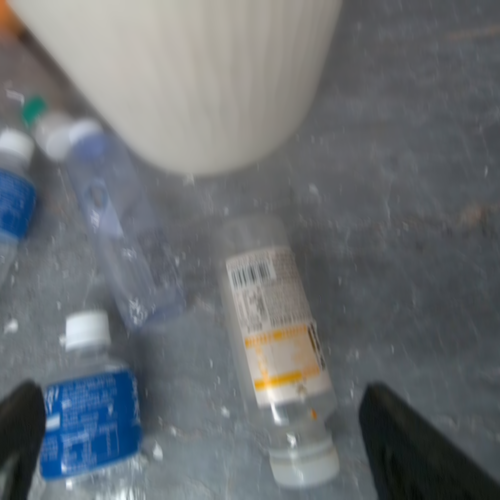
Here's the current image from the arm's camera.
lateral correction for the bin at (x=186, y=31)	left: 6 millimetres
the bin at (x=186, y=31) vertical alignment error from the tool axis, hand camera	up: 83 millimetres
